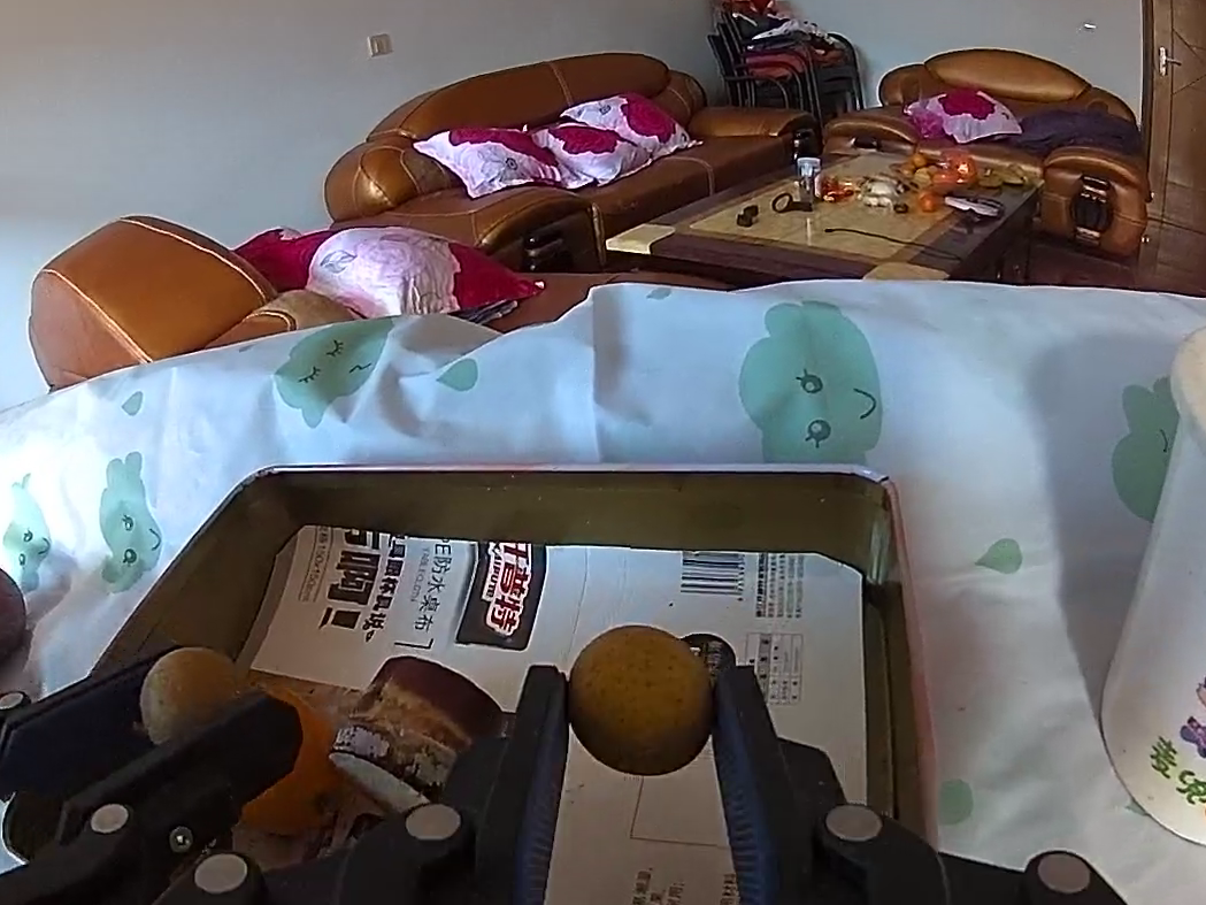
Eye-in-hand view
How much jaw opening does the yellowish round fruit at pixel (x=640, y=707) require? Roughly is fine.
24 millimeters

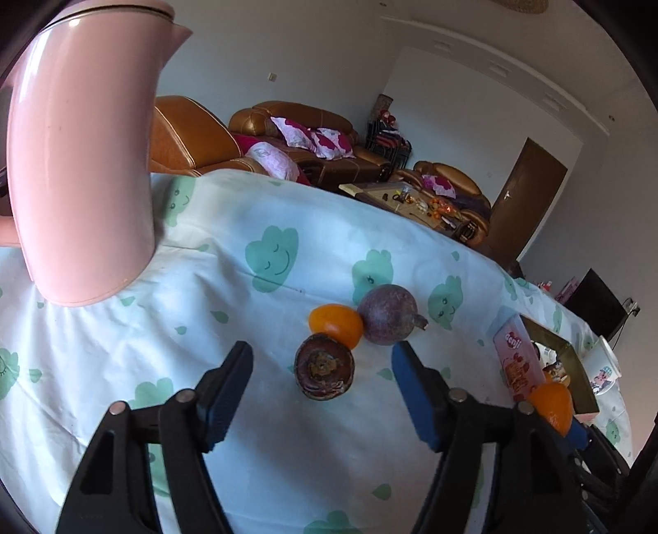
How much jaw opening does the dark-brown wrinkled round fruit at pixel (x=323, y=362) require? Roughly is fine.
36 millimeters

